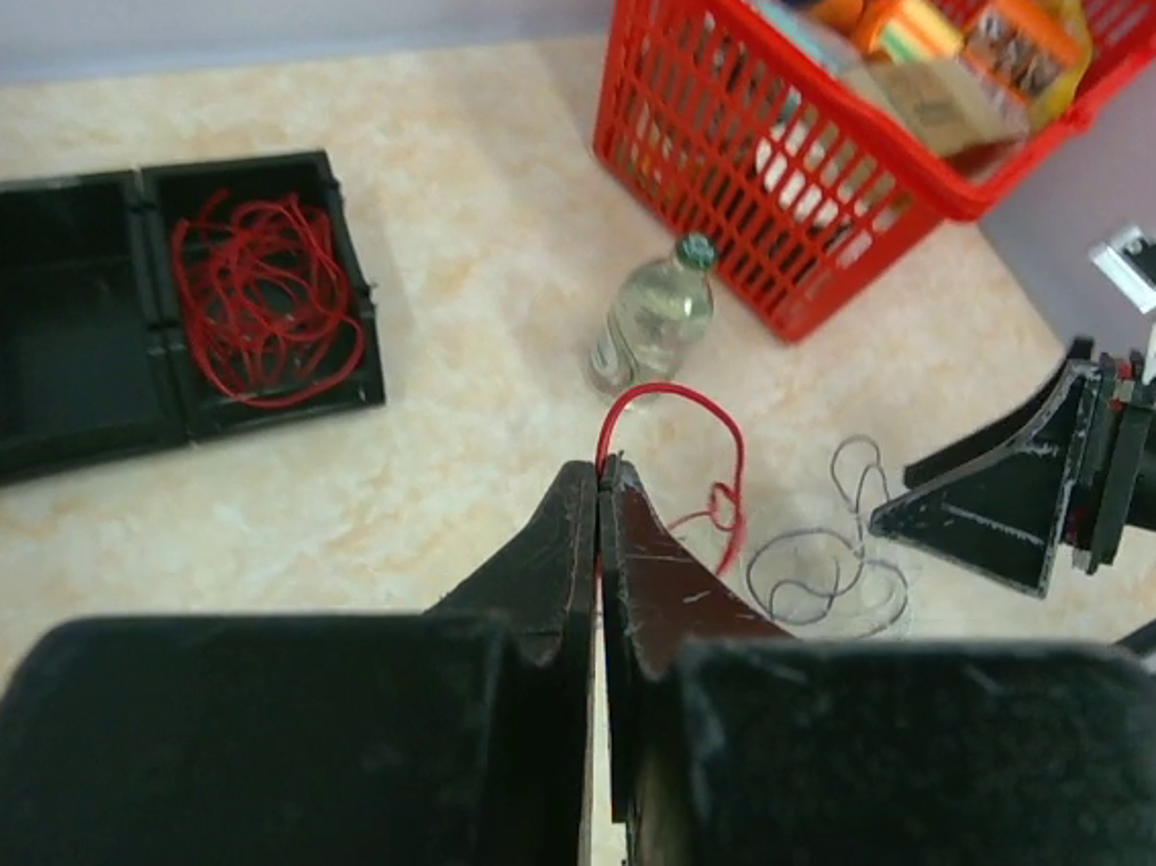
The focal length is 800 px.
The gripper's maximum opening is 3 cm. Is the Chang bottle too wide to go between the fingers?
yes

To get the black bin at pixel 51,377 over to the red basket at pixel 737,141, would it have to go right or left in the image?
right

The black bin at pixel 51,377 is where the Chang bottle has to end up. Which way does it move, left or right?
left

